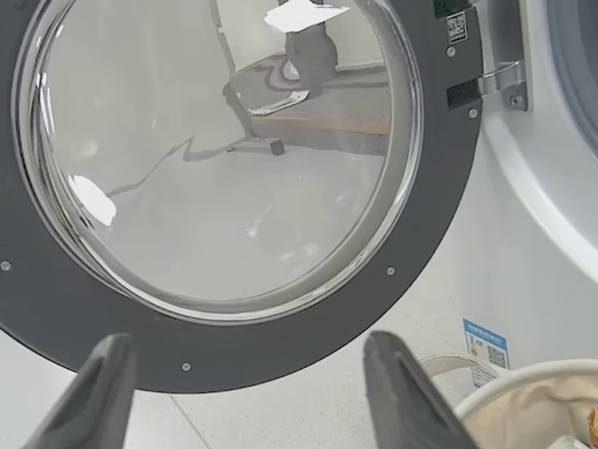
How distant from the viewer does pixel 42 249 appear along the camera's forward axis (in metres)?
0.422

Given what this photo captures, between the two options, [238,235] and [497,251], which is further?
[497,251]

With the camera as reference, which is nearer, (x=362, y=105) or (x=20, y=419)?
(x=362, y=105)

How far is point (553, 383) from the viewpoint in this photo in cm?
52.5

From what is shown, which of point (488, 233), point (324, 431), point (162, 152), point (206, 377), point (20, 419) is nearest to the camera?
point (162, 152)

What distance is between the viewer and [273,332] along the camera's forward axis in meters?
0.524

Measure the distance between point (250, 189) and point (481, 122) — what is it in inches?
9.61

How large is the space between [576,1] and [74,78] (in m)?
0.386

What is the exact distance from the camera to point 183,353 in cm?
49.6

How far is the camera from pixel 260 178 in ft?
1.567

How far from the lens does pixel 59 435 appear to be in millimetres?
76

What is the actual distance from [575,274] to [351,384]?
45.4 centimetres

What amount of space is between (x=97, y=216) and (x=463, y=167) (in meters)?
0.326

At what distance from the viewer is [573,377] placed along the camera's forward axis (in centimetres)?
52.1

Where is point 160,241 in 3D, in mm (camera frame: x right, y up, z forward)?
(-116, -14, 462)

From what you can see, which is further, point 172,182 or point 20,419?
point 20,419

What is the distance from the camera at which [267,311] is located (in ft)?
1.674

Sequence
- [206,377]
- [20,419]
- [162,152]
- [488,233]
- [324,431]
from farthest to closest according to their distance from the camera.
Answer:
[20,419] > [324,431] > [488,233] > [206,377] > [162,152]

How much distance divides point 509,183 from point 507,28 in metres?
0.143

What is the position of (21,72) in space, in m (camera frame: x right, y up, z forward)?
(-0.193, 0.106, 0.387)

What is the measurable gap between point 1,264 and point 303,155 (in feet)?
0.833

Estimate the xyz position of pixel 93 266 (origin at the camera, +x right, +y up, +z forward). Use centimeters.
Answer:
(-16.6, -3.4, 44.2)

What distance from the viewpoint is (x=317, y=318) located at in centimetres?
53.6
